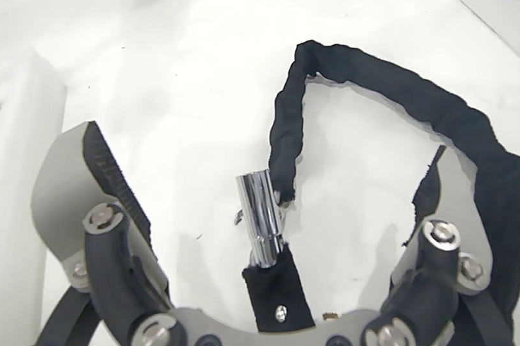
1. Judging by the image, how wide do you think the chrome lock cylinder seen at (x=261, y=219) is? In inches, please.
0.8 inches
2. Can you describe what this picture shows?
A gripper's two open grey jaws are over a white surface, with a shiny metal cylinder between them and a black fabric-covered cable or chain looping off to the right.
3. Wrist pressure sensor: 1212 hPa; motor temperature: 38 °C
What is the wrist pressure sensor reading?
1212 hPa
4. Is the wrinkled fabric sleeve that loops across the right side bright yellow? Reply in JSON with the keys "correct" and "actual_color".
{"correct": false, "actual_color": "black"}
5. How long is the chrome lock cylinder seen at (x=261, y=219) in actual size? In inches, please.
2.0 inches
